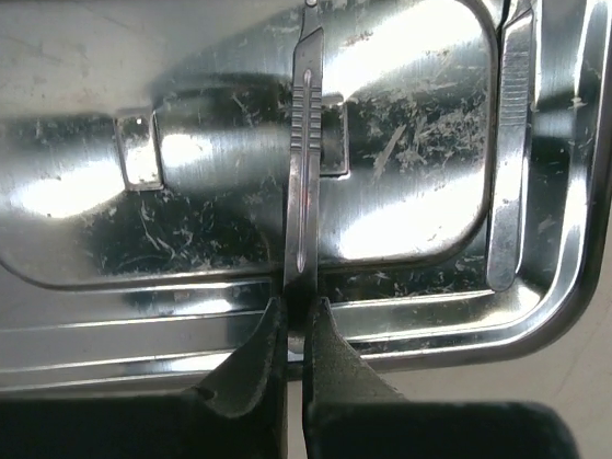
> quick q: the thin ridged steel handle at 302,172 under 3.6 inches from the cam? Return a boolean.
False
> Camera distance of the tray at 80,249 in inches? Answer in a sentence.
I'd say 5.5 inches.
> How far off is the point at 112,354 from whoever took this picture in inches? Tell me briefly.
Roughly 6.0 inches from the viewpoint.
